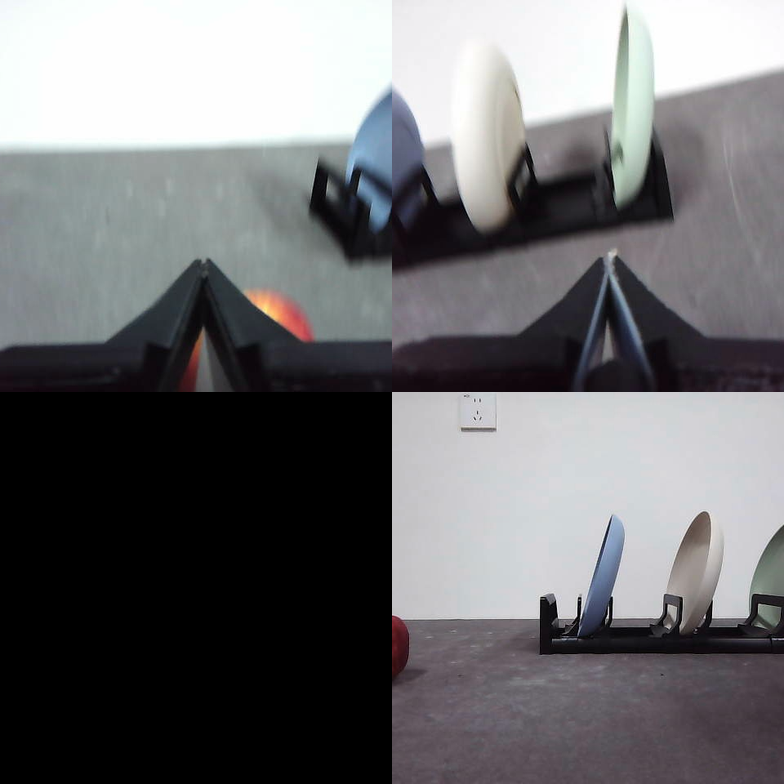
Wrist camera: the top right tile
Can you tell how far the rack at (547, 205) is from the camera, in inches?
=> Approx. 18.9 in.
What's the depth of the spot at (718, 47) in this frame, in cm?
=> Approx. 69.5 cm.
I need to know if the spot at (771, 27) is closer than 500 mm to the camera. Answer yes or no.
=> No.
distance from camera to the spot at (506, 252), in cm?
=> Approx. 42.2 cm.
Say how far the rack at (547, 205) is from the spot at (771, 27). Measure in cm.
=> Approx. 54.9 cm.
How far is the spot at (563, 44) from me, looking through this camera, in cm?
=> Approx. 70.0 cm.
